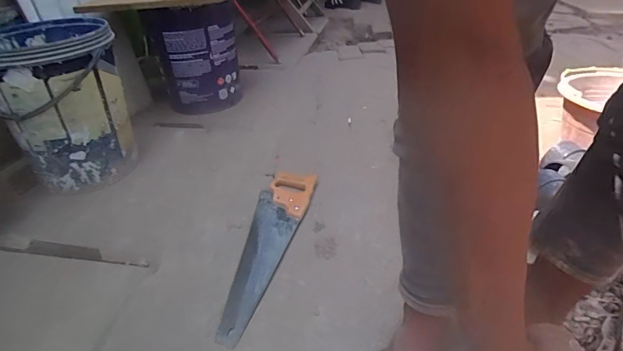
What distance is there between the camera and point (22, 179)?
983 mm

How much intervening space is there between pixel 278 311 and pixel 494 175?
0.501 m

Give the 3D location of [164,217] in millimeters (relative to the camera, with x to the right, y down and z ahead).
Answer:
(-337, 97, 902)

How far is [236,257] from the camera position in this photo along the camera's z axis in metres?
0.787

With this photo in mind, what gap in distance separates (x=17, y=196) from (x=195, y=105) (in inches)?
22.52

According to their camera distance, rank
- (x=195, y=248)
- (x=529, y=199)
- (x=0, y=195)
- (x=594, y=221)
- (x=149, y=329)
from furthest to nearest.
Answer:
1. (x=0, y=195)
2. (x=195, y=248)
3. (x=149, y=329)
4. (x=594, y=221)
5. (x=529, y=199)

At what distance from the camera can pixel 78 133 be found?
2.971 ft

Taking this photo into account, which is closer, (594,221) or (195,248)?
(594,221)

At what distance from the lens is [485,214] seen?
0.299m

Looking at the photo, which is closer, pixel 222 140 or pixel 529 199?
pixel 529 199

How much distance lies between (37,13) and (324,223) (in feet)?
3.007

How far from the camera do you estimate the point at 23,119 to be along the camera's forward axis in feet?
2.782

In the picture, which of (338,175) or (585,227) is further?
(338,175)

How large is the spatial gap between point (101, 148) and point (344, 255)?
647 mm

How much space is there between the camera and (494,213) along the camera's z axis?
0.300 metres

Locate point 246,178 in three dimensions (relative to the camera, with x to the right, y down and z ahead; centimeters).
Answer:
(-17.0, 0.7, 104.0)

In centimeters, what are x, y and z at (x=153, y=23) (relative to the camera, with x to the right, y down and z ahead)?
(-48.2, -46.4, 119.8)

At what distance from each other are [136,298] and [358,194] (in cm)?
53.2

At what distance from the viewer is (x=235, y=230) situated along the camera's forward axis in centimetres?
85.4

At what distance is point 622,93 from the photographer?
0.417m

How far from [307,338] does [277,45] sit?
58.24 inches

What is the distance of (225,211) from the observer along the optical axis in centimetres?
91.2

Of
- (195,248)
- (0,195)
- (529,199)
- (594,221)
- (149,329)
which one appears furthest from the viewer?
(0,195)
